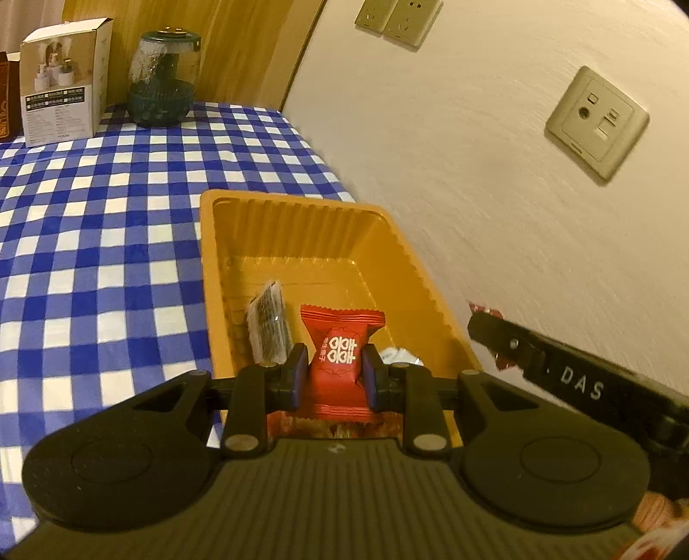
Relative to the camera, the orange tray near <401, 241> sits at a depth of 34 cm.
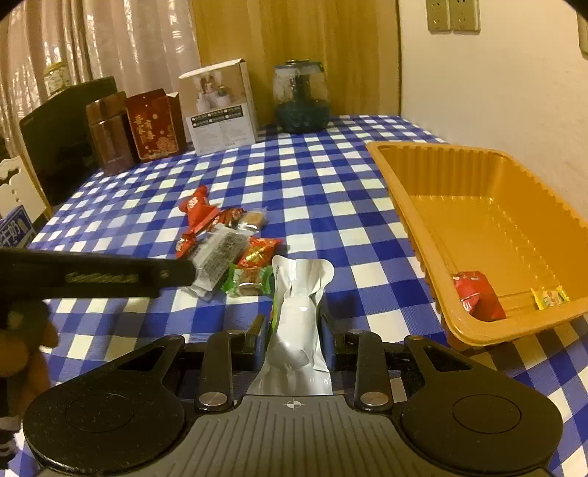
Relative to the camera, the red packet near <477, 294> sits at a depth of 15 cm.
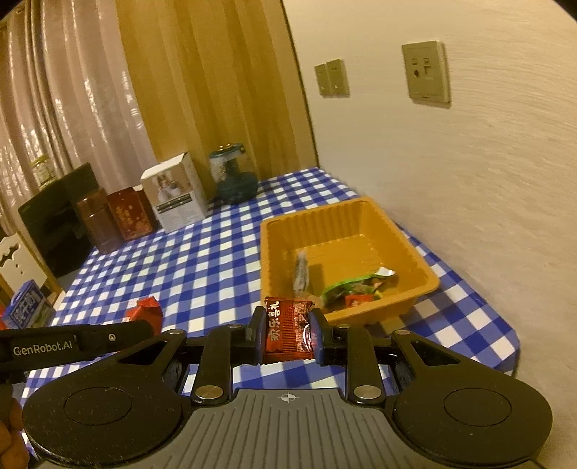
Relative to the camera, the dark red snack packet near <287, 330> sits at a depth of 13 cm.
